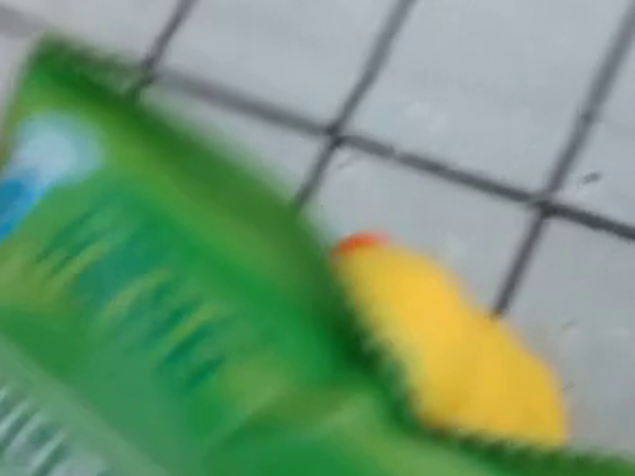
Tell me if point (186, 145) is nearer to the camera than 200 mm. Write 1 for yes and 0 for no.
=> 1
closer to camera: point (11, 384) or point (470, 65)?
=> Point (11, 384).
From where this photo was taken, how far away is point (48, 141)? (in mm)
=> 169 mm.
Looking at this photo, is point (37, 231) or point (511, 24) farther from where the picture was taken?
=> Point (511, 24).
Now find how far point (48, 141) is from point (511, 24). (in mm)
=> 101 mm.
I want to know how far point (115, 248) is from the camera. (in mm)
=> 161 mm.
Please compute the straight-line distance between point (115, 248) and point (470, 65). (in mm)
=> 97 mm.
